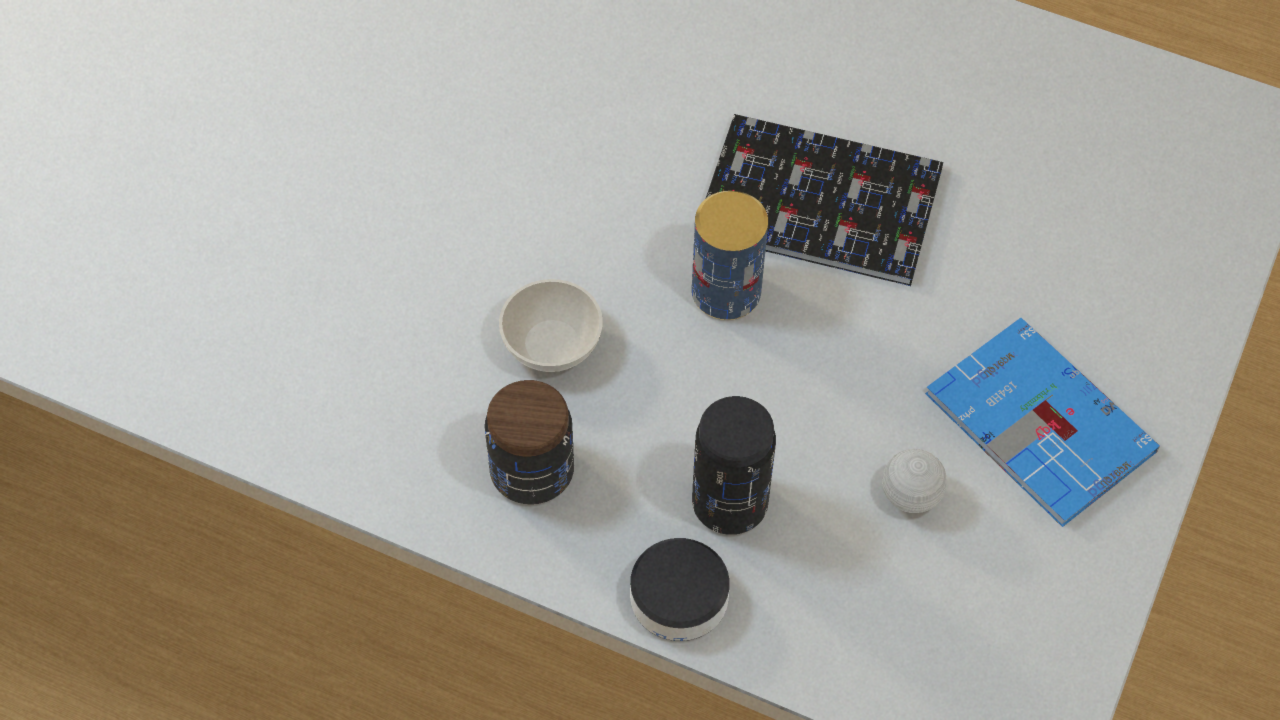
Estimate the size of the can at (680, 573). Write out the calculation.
Actual size ≈ 8.9 cm
Endpoints: (680, 538), (680, 640)
Size in the image = 640 − 538 = 102 px
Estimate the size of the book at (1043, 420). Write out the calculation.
Actual size ≈ 17.9 cm
Endpoints: (973, 352), (1112, 487)
Size in the image = √((1112 − 973)² + (487 − 352)²) = 194 px
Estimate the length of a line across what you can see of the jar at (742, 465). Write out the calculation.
Actual size ≈ 6.5 cm
Endpoints: (694, 463), (772, 467)
Size in the image = √((772 − 694)² + (467 − 463)²) = 78 px
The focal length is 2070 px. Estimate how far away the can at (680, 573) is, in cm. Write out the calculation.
Depth = focal length × actual size / size in the image = 2070 × 8.9 / 102 = 180.6 cm
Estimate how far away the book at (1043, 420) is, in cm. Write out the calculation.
Depth = focal length × actual size / size in the image = 2070 × 17.9 / 194 = 191.0 cm
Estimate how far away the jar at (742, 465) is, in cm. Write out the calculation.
Depth = focal length × actual size / size in the image = 2070 × 6.5 / 78 = 172.5 cm
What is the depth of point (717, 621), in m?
1.772
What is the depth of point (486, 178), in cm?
203.5
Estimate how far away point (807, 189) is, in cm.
201.5
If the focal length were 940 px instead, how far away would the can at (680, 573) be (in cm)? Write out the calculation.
Depth = focal length × actual size / size in the image = 940 × 8.9 / 102 = 82.0 cm
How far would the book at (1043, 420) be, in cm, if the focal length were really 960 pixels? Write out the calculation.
Depth = focal length × actual size / size in the image = 960 × 17.9 / 194 = 88.6 cm
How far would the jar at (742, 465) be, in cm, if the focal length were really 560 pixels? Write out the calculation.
Depth = focal length × actual size / size in the image = 560 × 6.5 / 78 = 46.7 cm
